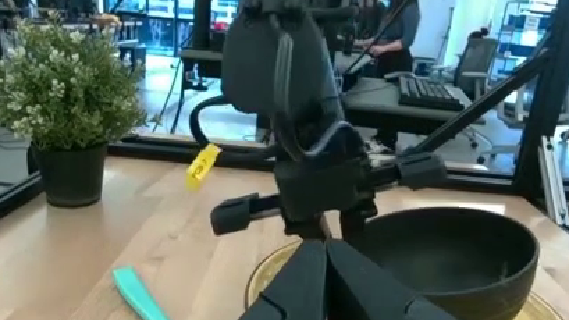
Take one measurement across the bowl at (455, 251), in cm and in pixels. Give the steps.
Actual size ≈ 13.1 cm
Edges: (397, 212), (527, 295)
Size in the image = sqrt((527 - 397)^2 + (295 - 212)^2) = 154 px
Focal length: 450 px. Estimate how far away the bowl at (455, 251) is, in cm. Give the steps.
Distance = focal length * actual size / size in the image = 450 * 13.1 / 154 = 38.3 cm
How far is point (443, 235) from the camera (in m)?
0.423
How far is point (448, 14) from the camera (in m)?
3.980
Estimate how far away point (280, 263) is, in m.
0.429
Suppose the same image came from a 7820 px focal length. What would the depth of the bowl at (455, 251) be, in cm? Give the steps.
Distance = focal length * actual size / size in the image = 7820 * 13.1 / 154 = 665.2 cm
